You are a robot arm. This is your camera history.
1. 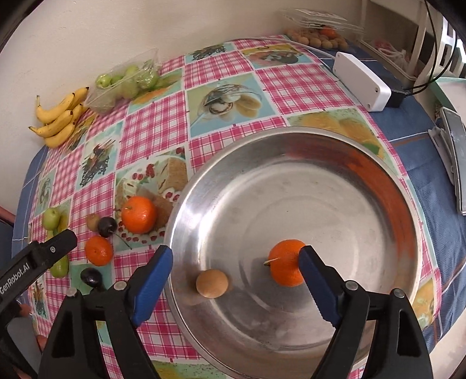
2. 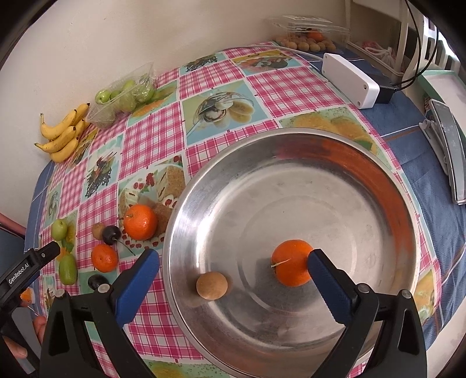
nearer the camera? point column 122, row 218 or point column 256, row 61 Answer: point column 122, row 218
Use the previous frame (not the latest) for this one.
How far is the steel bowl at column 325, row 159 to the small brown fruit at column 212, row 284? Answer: 15.7 centimeters
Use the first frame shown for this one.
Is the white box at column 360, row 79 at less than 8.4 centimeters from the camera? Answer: nope
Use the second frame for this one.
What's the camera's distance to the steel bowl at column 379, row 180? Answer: 12.7 centimeters
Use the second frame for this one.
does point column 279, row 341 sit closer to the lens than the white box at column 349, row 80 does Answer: yep
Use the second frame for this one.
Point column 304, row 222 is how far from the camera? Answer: 15.5 centimeters
